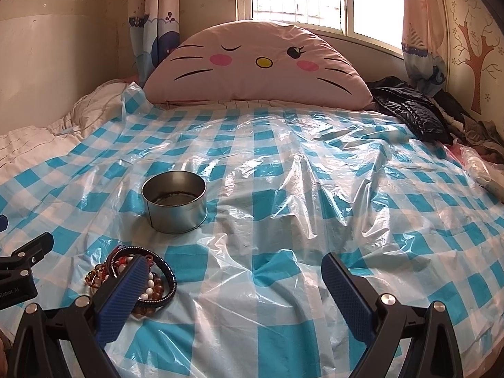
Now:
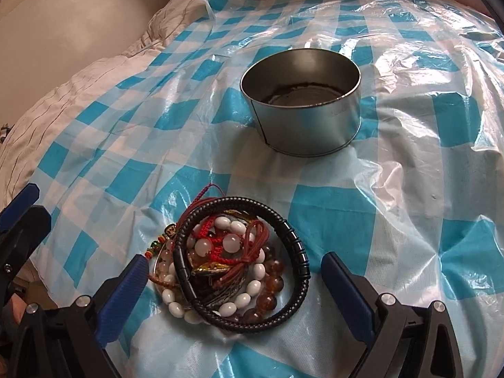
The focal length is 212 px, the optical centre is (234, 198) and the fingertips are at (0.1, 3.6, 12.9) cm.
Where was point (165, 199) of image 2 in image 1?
[93, 251]
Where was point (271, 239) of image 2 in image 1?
[154, 270]
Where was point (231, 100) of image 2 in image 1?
[132, 198]
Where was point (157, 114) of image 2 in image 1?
[78, 198]
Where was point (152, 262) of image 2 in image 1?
[88, 284]
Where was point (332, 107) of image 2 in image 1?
[187, 206]
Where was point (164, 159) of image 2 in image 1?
[88, 229]
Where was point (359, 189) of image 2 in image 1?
[199, 245]
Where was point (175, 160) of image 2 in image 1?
[96, 231]
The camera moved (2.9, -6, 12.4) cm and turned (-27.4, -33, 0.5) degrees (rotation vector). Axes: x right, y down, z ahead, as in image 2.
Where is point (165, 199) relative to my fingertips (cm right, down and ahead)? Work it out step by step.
Same point in image 1: (93, 251)
Lens distortion: too large to triangulate
Estimated depth ≈ 16.9 cm
Right of the camera ≈ -5.7 cm
Down from the camera ≈ 0.1 cm
From the fingertips = (right, down, depth) − fingertips = (-5.7, 0.1, 16.9) − (0.1, 3.6, 12.9) = (-5.8, -3.5, 4.0) cm
Between the fingers? no
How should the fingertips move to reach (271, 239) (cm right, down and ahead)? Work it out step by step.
Same point in image 1: (154, 270)
Lens distortion: too large to triangulate
Estimated depth ≈ 12.8 cm
Right of the camera = (x − centre x) × depth ÷ focal length = (271 − 234) × 12.8 ÷ 212 = 2.2 cm
Down from the camera = (y − centre y) × depth ÷ focal length = (239 − 198) × 12.8 ÷ 212 = 2.5 cm
From the fingertips = (right, down, depth) − fingertips = (2.2, 2.5, 12.8) − (0.1, 3.6, 12.9) = (2.1, -1.1, -0.1) cm
Between the fingers? maybe
